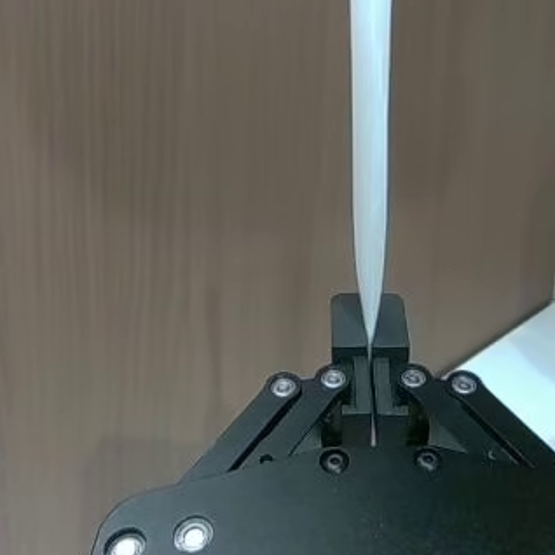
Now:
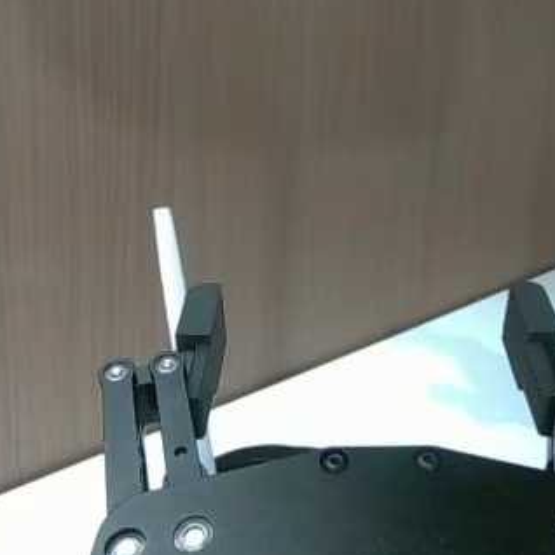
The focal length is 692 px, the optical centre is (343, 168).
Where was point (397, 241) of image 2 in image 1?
[405, 302]
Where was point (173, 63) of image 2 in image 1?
[190, 146]
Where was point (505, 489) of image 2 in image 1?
on the gripper
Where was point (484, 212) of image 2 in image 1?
[484, 259]
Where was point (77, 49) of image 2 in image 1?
[87, 143]
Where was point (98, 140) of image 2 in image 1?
[109, 243]
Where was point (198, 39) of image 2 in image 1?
[215, 115]
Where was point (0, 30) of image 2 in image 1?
[0, 131]
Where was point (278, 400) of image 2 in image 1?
hidden
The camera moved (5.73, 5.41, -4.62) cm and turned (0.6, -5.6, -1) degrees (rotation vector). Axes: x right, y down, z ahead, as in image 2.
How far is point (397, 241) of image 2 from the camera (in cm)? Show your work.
Match in image 1: (405, 302)
Lens distortion: small
Without the rotation = (405, 302) rotated by (-0.6, 5.6, 1) degrees = (472, 313)
Parallax in x = 472 − 397 = 75 px
Pixels from centre = 472 − 343 = 129 px
Depth = (focal length × move right − pixels from centre × move ahead) ÷ parallax = (692 × 5.73 − 129 × (-4.62)) ÷ 75 = (3965.16 − (-595.98)) ÷ 75 = 4561.14 ÷ 75 = 60.8 cm
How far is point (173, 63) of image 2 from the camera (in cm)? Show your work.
Match in image 1: (190, 146)
Lens distortion: small
Without the rotation = (190, 146) rotated by (-0.6, 5.6, 1) degrees = (260, 152)
Parallax in y = 152 − 63 = 89 px
Pixels from centre = 152 − 168 = -16 px
Depth = (focal length × move down − pixels from centre × move ahead) ÷ parallax = (692 × 5.41 − (-16) × (-4.62)) ÷ 89 = (3743.72 − 73.92) ÷ 89 = 3669.8 ÷ 89 = 41.2 cm
